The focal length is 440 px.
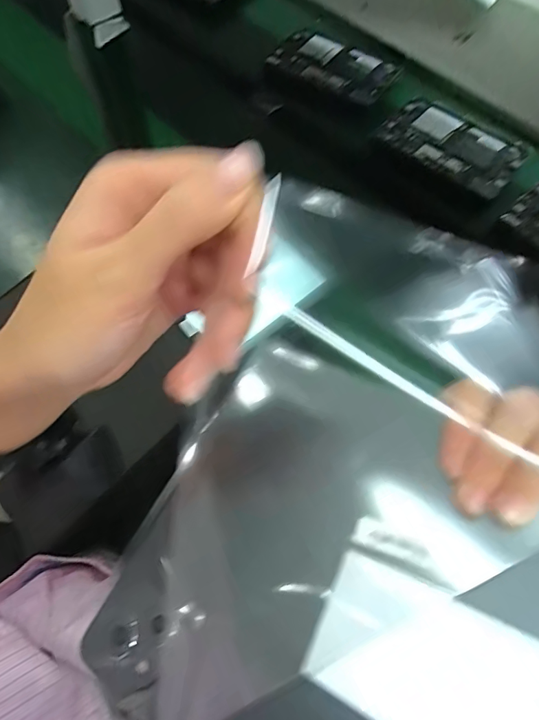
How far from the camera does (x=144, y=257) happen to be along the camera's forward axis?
136mm

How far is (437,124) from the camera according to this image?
0.902 meters

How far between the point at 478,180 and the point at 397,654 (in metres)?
0.882

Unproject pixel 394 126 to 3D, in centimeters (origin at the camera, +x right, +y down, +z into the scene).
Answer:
(25.1, -47.0, 89.0)

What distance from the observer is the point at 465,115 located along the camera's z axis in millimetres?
944

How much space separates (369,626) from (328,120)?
3.066 ft

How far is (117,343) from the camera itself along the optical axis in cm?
15.0

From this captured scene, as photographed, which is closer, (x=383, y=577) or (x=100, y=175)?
(x=100, y=175)

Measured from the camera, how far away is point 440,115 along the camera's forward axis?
92.3cm

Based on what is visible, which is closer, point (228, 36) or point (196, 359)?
point (196, 359)

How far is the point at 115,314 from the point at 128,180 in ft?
0.142

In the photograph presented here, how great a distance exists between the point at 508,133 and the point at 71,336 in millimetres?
1060

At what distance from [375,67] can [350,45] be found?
0.265 feet

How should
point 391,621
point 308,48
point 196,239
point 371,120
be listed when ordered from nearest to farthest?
point 196,239, point 391,621, point 371,120, point 308,48

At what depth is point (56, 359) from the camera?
145mm

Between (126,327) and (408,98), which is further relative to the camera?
(408,98)

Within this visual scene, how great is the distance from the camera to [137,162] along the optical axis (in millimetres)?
142

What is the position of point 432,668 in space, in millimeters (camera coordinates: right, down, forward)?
(55, 105, 150)

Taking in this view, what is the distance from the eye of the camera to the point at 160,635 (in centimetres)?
17.9

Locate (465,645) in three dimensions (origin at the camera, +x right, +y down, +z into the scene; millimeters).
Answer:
(66, 97, 150)

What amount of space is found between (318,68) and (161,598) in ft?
3.619

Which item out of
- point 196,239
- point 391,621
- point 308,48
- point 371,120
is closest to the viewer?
point 196,239

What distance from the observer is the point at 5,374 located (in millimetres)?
157
